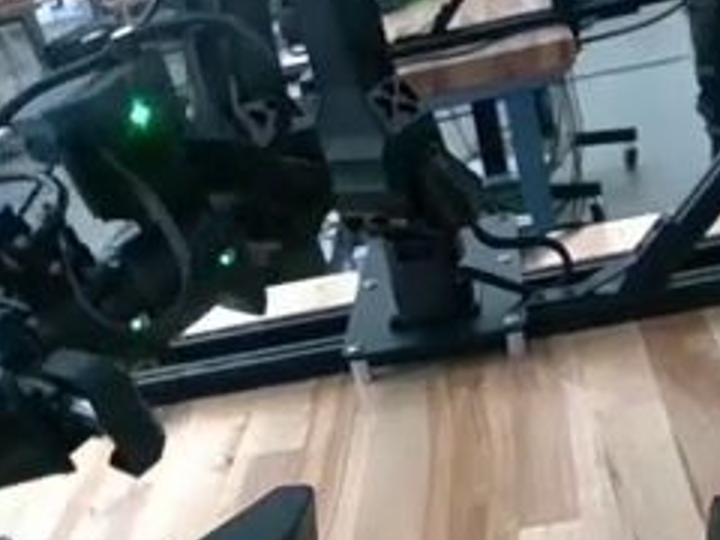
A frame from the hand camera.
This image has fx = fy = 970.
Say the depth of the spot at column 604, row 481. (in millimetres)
I'd estimate 492 millimetres.
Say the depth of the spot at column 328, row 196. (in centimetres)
Its depth is about 54.0 centimetres.
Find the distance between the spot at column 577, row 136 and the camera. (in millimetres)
Approximately 3252 millimetres.
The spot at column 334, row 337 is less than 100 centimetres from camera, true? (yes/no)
Yes.
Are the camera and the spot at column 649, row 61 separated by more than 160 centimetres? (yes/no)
Yes.
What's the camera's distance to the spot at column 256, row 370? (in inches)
Roughly 27.3 inches from the viewpoint.
